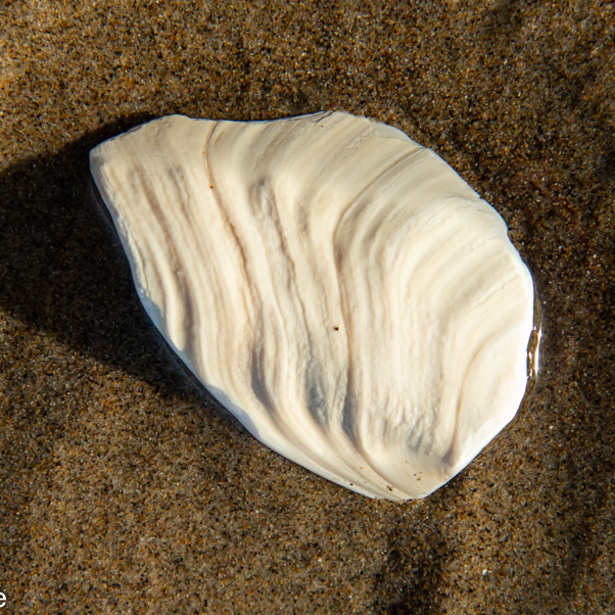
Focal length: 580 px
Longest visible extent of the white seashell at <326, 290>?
End to end, the white seashell at <326, 290> spans about 6.1 cm.

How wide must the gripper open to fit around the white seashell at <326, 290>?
The white seashell at <326, 290> is approximately 4.1 cm in width.

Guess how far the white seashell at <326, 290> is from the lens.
Looking through the camera, the white seashell at <326, 290> is about 7.2 cm away.

